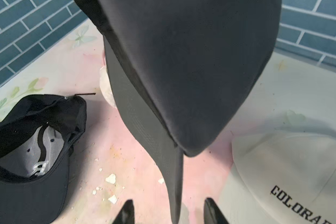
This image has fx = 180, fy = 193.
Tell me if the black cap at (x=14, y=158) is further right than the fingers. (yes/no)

no

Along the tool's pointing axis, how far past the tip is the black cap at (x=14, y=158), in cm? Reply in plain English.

23.7 cm in the pointing direction.

